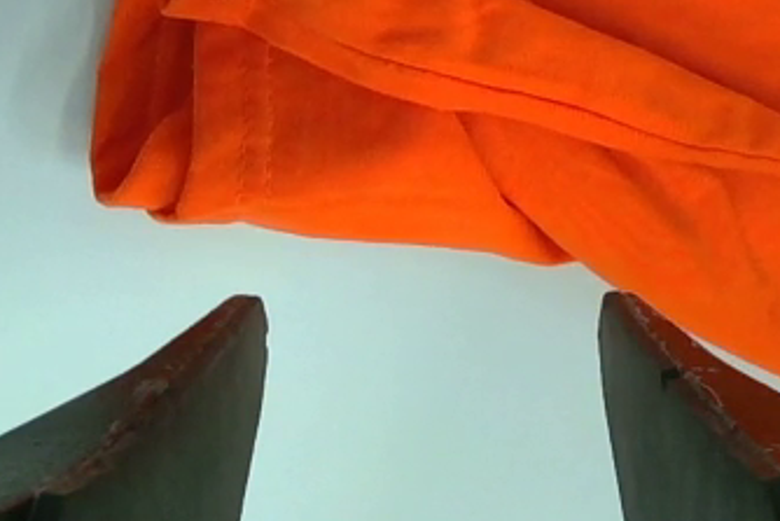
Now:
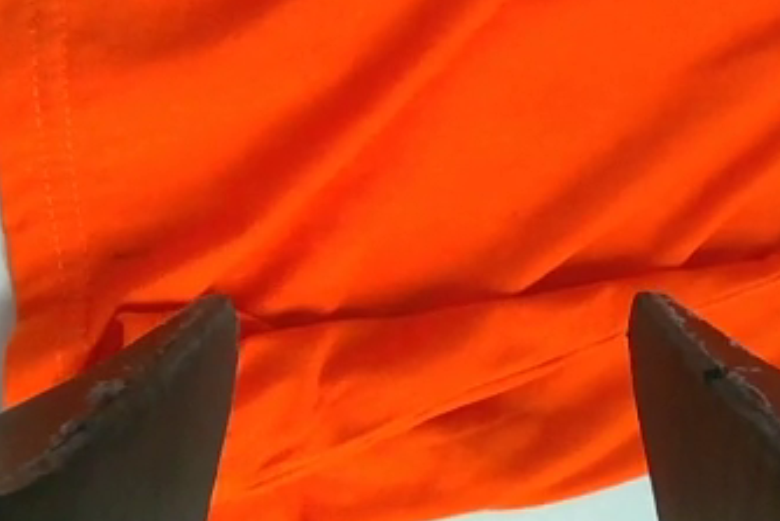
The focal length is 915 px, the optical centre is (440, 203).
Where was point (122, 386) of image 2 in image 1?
on the gripper
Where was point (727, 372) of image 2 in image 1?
on the gripper
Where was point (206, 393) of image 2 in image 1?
on the gripper
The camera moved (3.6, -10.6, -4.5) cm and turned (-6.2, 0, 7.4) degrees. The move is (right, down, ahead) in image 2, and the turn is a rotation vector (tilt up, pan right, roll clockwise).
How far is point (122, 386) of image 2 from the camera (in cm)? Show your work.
Same point in image 1: it moves with the camera, so can't triangulate
Depth ≈ 10.2 cm
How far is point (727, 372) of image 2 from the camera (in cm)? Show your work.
Same point in image 1: it moves with the camera, so can't triangulate
Depth ≈ 10.6 cm
